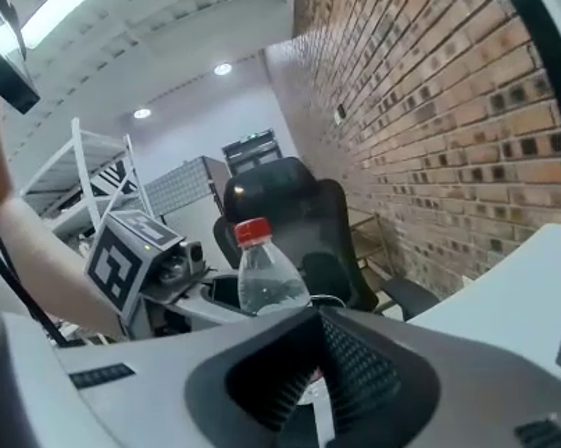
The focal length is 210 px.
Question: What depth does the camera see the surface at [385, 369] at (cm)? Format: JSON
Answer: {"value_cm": 6}

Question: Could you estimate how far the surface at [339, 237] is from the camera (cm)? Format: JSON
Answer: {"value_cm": 73}

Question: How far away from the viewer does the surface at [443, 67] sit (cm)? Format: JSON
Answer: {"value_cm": 36}

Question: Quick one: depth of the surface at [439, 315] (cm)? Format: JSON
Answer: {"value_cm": 27}

